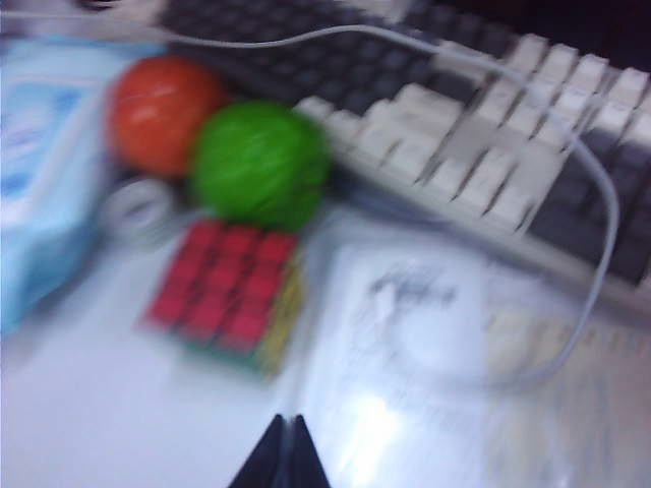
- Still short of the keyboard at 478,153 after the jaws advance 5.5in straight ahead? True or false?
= True.
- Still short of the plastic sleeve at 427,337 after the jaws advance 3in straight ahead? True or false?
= True.
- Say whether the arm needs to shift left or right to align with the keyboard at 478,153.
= right
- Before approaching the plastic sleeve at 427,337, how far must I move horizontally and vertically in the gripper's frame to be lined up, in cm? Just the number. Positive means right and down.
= 5.8, 9.3
